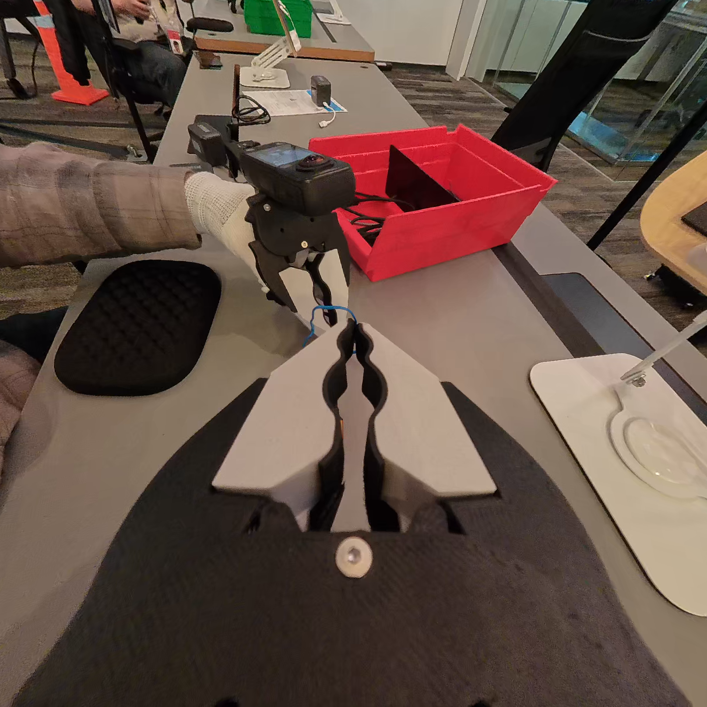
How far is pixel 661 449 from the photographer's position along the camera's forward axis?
11.30 inches

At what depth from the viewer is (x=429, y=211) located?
33.4 centimetres

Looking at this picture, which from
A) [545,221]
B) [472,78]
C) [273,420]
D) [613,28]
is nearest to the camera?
[273,420]

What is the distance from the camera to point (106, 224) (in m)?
0.285

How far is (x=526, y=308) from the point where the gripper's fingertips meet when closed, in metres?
0.348

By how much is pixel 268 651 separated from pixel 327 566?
0.041ft

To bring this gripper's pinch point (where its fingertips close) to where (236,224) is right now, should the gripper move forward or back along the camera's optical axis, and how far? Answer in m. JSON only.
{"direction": "forward", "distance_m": 0.123}

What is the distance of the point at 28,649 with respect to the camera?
182 mm

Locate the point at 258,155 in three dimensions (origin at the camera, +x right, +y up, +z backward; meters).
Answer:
(-0.072, 0.150, -0.224)

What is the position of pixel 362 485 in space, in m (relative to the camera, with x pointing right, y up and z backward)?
(0.008, -0.113, -0.255)

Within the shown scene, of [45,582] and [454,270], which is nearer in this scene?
[45,582]

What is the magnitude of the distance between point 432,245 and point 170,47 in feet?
6.868

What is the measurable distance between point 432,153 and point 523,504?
59.9cm

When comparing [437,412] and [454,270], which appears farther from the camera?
[454,270]

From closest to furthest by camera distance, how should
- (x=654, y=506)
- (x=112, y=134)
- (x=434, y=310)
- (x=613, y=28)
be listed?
(x=654, y=506) < (x=434, y=310) < (x=613, y=28) < (x=112, y=134)

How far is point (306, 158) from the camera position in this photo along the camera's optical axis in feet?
0.644

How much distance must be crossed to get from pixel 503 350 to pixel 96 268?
514 mm

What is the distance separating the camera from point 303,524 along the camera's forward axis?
0.742 ft

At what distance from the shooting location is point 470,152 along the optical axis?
503mm

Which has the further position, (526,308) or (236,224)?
(526,308)

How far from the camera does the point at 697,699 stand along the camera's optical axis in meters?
0.196

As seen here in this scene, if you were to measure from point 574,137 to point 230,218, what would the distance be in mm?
4144

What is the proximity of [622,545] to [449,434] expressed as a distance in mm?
294

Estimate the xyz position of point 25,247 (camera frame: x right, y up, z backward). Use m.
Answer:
(-0.314, 0.101, -0.284)

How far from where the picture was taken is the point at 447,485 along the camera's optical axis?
0.213 ft

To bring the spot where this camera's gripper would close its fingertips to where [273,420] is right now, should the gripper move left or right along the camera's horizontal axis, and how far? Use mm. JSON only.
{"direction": "left", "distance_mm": 22}

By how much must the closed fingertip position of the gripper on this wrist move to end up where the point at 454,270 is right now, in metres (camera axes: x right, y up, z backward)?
(0.149, 0.108, -0.287)
